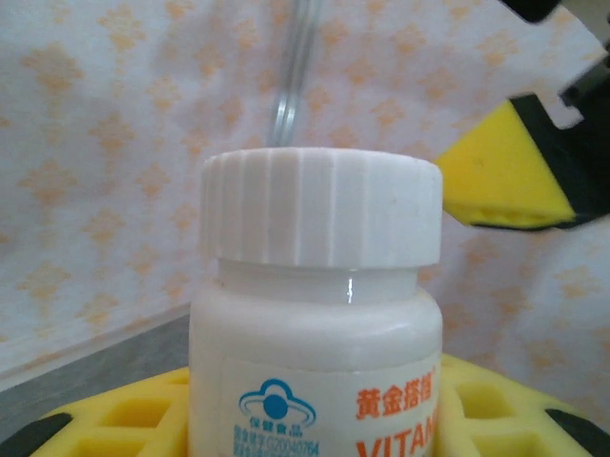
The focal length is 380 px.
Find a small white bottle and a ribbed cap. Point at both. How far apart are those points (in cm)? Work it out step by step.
Small white bottle: at (316, 332), depth ≈ 4.9 cm
Ribbed cap: at (284, 207), depth ≈ 4.9 cm
Difference in the image plane ≈ 1.7 cm
Depth difference = 4.9 − 4.9 = 0.0 cm
Distance = √(difference in the image plane² + depth difference²) = √(1.7² + 0.0²) = 1.7 cm
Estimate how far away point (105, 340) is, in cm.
53.3
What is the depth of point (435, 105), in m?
0.61
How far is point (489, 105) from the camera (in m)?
0.58
